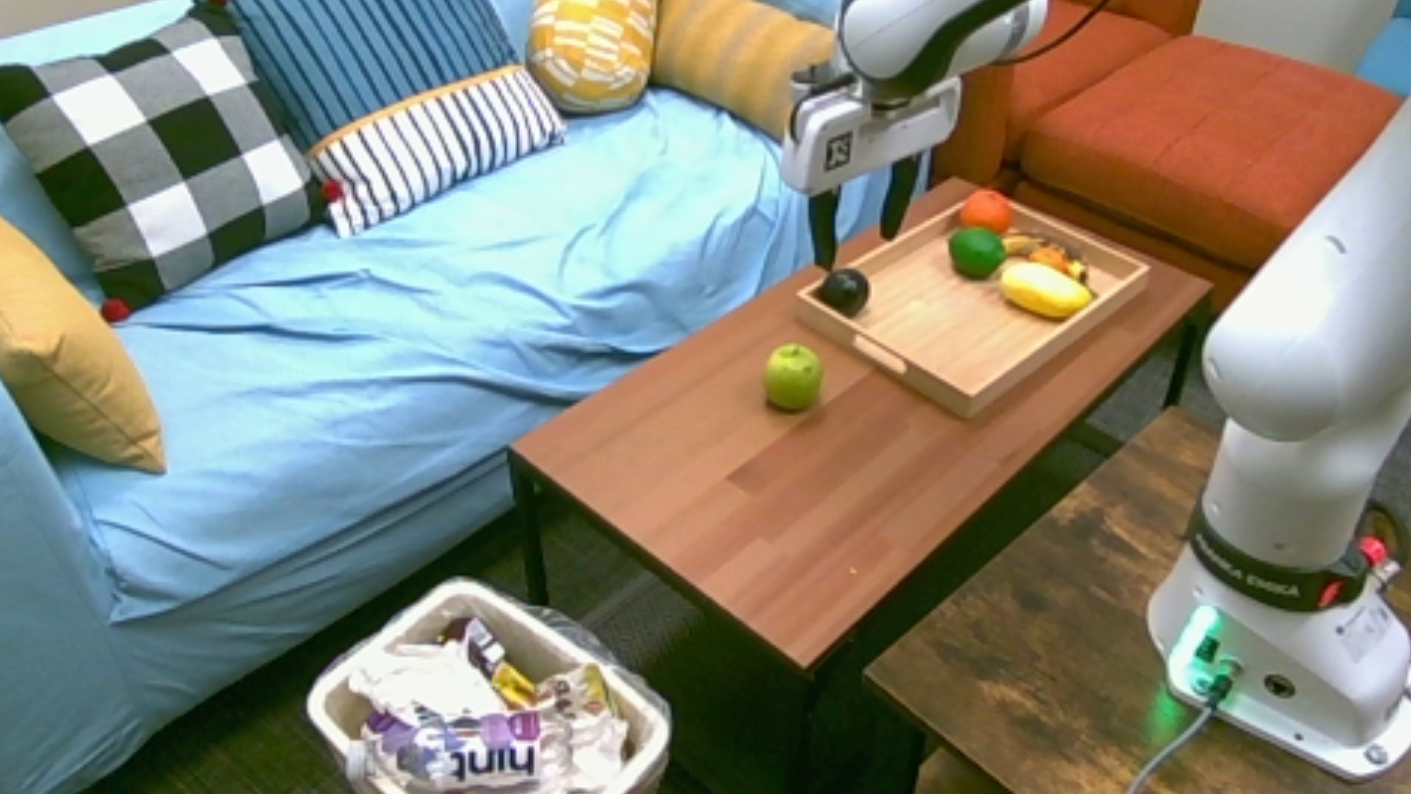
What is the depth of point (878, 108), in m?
1.03
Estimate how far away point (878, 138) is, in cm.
105.7
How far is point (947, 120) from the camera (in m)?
1.11
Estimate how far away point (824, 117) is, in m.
0.99
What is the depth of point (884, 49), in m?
0.86
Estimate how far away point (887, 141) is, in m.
1.07
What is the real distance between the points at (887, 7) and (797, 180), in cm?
20.8
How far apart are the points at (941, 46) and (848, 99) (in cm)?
18.4
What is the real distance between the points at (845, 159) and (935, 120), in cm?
11.8
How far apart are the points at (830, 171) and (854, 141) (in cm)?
3.4
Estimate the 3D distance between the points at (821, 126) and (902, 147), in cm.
12.0
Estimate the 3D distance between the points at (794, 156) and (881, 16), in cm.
18.8
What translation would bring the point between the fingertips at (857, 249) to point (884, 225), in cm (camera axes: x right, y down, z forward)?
2.8, -2.4, 1.9
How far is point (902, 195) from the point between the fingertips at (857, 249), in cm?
6.7
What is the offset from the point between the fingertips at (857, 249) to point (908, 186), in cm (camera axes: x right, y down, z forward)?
4.7, -5.9, -1.1
